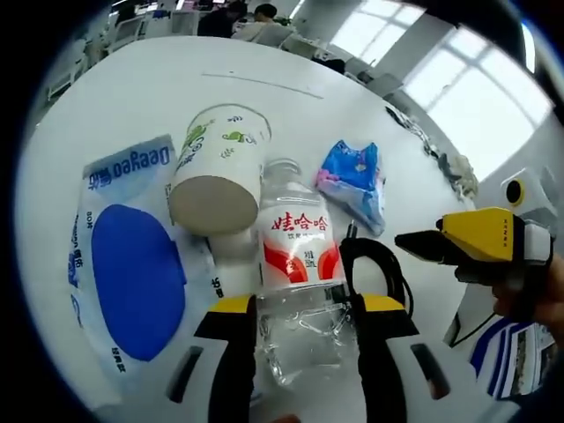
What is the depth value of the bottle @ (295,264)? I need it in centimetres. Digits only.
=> 9.9
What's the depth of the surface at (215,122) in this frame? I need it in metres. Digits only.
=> 0.103
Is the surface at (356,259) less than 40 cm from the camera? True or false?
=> True.
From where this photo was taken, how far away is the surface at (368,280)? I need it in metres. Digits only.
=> 0.184
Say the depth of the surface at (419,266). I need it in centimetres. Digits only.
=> 24.5
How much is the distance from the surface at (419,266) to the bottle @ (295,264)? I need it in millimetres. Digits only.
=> 245
